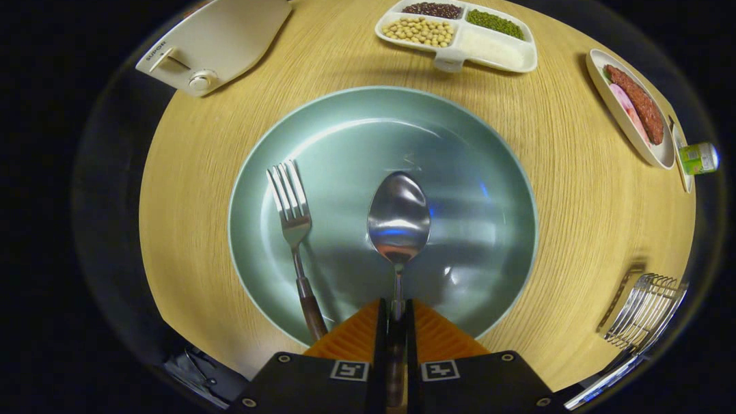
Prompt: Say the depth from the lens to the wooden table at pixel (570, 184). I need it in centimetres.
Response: 13.0 centimetres

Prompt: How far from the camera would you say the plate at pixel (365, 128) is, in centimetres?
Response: 15.2 centimetres

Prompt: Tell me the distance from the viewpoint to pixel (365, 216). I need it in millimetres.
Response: 154 millimetres

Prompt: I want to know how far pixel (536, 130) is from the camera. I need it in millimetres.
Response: 138 millimetres

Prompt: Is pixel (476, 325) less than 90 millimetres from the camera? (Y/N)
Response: N

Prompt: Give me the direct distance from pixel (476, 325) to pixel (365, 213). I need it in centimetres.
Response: 12.0 centimetres

